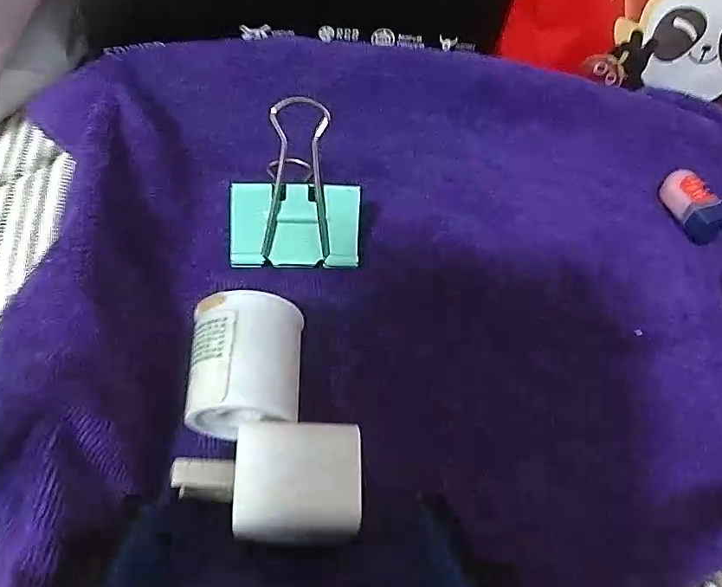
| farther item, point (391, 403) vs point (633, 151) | point (633, 151) |
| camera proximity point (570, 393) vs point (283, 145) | point (570, 393) |
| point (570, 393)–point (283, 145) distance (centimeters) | 13.5 |
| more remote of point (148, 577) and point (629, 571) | point (629, 571) |
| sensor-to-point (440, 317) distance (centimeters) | 17.2 |
